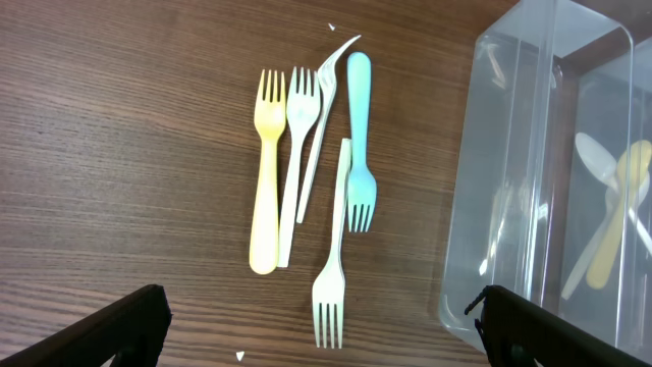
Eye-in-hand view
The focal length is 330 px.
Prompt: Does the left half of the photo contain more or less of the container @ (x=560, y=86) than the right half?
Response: less

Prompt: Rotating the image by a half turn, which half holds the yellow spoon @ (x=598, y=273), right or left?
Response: left

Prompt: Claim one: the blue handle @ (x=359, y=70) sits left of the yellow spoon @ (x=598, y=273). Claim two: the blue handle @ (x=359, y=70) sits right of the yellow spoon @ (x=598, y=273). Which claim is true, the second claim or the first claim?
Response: the first claim

